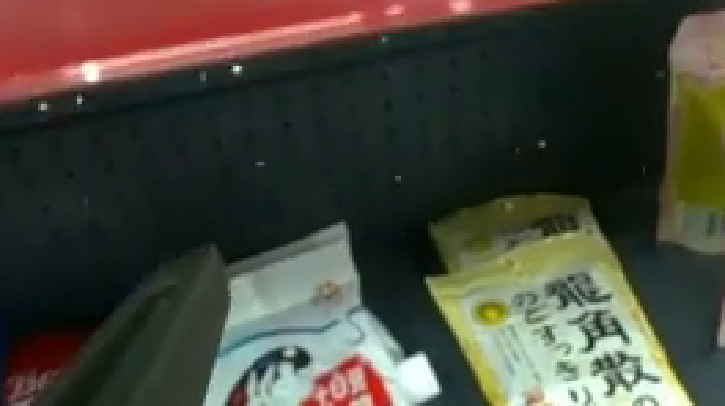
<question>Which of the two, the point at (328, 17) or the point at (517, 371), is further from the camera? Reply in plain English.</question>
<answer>Ranking the point at (328, 17) and the point at (517, 371) by depth, the farther comes out as the point at (517, 371).</answer>
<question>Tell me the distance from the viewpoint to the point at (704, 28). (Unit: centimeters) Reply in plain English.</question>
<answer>The point at (704, 28) sits 58.9 cm from the camera.</answer>
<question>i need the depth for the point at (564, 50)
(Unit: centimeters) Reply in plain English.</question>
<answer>From the look of it, the point at (564, 50) is 66.6 cm from the camera.</answer>
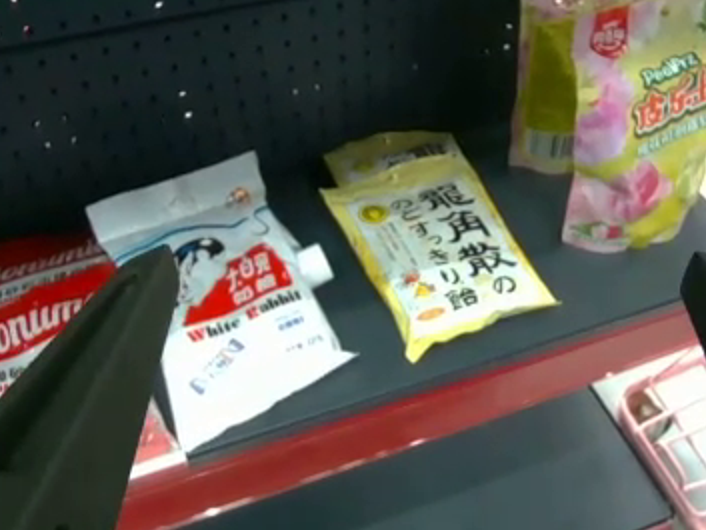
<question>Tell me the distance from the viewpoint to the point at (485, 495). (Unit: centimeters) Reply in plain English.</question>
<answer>The point at (485, 495) sits 79.9 cm from the camera.</answer>
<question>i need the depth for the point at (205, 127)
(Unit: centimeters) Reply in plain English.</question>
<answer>From the look of it, the point at (205, 127) is 60.5 cm from the camera.</answer>
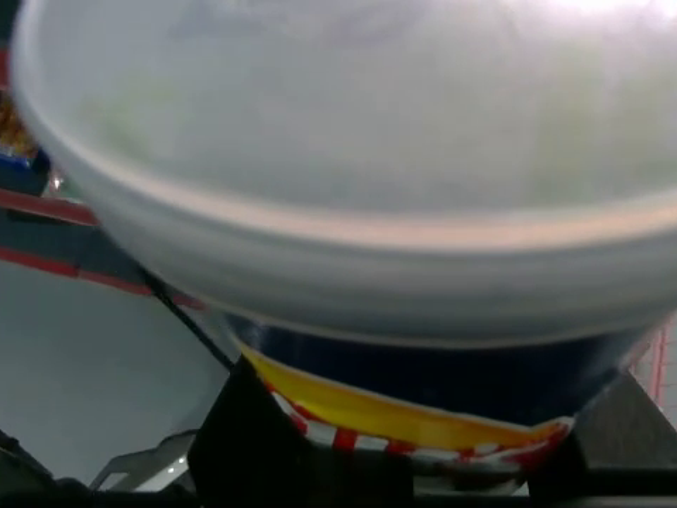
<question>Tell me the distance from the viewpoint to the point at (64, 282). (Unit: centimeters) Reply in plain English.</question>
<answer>The point at (64, 282) sits 132.8 cm from the camera.</answer>
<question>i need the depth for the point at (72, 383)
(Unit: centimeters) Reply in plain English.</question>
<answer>From the look of it, the point at (72, 383) is 123.4 cm from the camera.</answer>
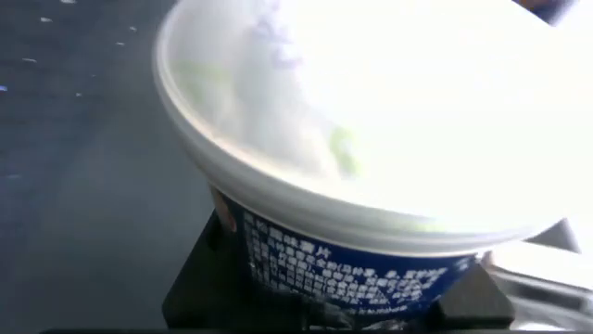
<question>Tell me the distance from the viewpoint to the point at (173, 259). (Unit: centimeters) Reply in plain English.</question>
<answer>The point at (173, 259) sits 22.3 cm from the camera.</answer>
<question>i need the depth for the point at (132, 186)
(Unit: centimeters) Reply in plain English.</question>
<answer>From the look of it, the point at (132, 186) is 24.9 cm from the camera.</answer>
